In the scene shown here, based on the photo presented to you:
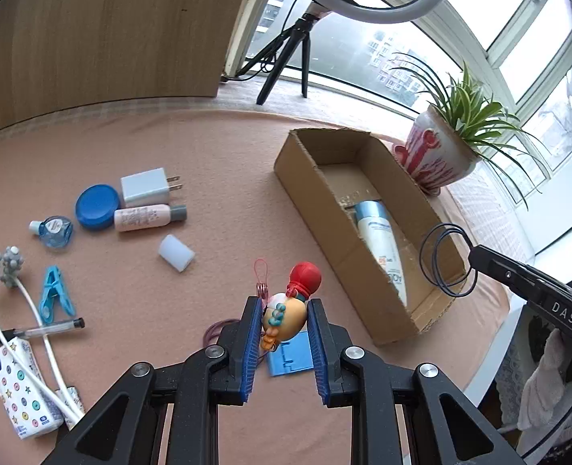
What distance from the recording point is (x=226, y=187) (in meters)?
0.268

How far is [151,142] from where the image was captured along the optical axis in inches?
10.30

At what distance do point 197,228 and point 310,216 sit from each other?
12.1 centimetres

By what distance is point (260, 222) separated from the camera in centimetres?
26.1

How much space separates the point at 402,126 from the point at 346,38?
32.5cm

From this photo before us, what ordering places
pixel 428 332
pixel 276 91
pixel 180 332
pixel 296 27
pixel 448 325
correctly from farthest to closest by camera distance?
pixel 276 91 → pixel 296 27 → pixel 448 325 → pixel 428 332 → pixel 180 332

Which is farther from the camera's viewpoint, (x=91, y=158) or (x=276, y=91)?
(x=276, y=91)

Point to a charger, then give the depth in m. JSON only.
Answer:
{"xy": [146, 186], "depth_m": 0.205}

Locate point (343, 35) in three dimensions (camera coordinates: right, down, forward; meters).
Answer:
(0.143, -0.492, 0.459)

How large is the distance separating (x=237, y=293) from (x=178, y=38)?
36.5 cm

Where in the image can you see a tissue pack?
(21, 391)

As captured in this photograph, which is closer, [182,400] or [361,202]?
[182,400]

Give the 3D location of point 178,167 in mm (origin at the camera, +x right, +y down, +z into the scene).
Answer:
(-123, -75, 257)

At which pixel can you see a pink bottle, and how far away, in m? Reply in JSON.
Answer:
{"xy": [148, 218], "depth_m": 0.197}

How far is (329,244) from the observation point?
254mm

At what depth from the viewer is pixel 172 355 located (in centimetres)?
16.2

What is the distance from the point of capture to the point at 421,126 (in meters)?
0.389

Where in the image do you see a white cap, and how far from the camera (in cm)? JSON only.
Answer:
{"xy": [176, 252], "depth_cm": 19.6}

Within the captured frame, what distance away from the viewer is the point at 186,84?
324 mm

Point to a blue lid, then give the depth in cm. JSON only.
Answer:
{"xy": [95, 205], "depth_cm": 18.2}

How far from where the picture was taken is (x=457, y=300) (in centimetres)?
32.7

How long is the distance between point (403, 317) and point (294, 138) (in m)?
0.212

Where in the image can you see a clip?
(54, 294)
